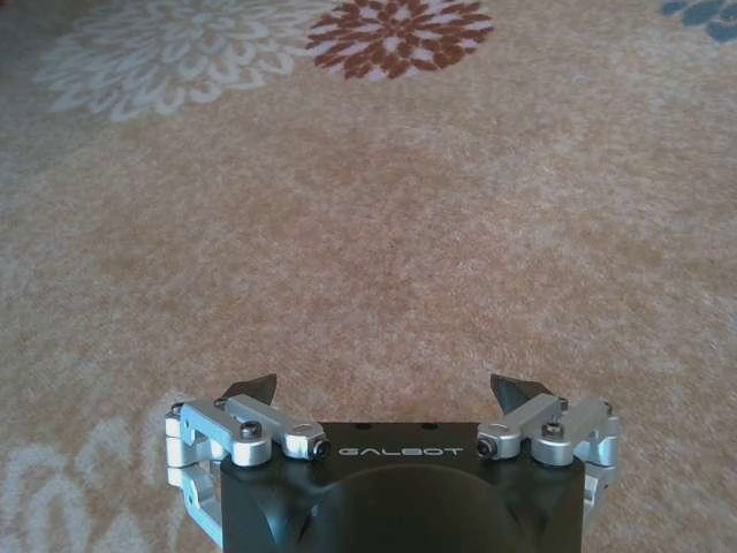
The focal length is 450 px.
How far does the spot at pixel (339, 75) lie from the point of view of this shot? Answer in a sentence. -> Looking through the camera, the spot at pixel (339, 75) is about 47.1 cm away.
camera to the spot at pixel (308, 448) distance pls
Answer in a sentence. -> By my estimate, the spot at pixel (308, 448) is 12.4 cm from the camera.
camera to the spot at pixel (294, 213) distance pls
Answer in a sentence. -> The camera sees the spot at pixel (294, 213) at a depth of 36.4 cm.
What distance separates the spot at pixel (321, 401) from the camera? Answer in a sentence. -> The camera sees the spot at pixel (321, 401) at a depth of 27.1 cm.
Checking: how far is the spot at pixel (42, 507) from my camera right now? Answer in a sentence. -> The range from the camera to the spot at pixel (42, 507) is 25.6 cm.
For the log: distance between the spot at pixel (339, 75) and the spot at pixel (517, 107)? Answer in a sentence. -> The estimated distance from the spot at pixel (517, 107) to the spot at pixel (339, 75) is 18.8 cm.
